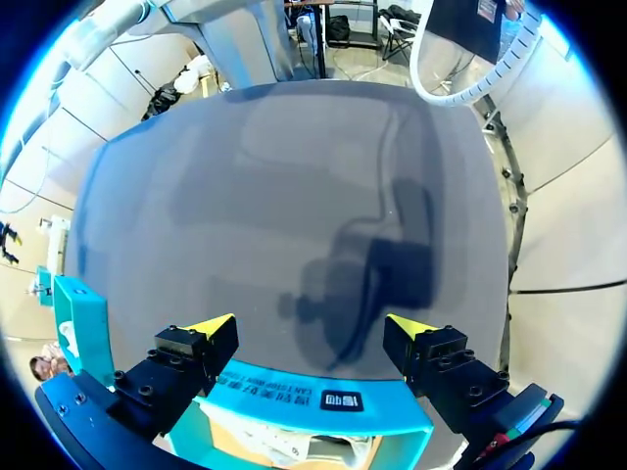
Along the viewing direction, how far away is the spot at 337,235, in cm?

That's 33.0 centimetres.

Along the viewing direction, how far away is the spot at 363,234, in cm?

That's 32.6 centimetres.

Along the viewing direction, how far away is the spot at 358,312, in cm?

That's 30.2 centimetres.

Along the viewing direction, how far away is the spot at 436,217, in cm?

That's 31.7 centimetres.

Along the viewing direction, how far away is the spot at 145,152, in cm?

That's 44.7 centimetres.

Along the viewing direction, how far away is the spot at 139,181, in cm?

That's 42.2 centimetres.

